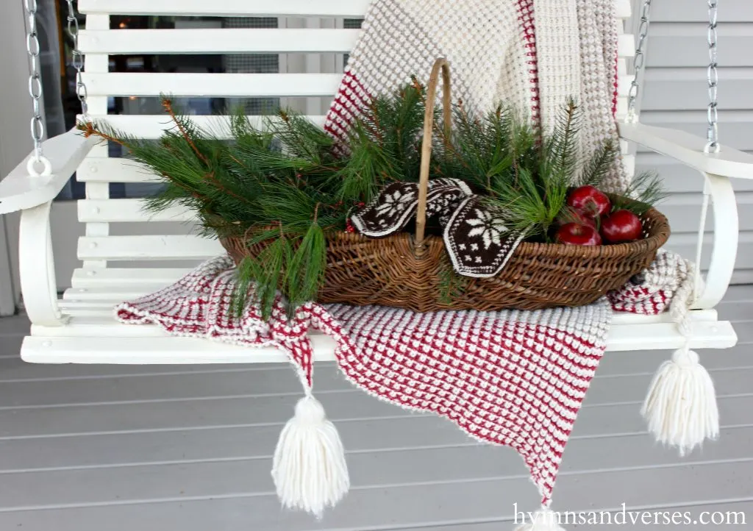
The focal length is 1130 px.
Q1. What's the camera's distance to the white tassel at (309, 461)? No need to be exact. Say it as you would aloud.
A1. one hundred seventy-four centimetres

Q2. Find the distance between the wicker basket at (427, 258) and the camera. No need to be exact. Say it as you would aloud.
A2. one hundred seventy-two centimetres

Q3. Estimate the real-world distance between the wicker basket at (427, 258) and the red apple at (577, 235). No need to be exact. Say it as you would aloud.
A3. twenty-four centimetres

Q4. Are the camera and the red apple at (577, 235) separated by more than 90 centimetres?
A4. yes

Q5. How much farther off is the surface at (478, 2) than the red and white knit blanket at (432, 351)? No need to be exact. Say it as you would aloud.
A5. forty-five centimetres

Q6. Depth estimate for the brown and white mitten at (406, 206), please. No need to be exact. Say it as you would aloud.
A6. one hundred seventy-three centimetres

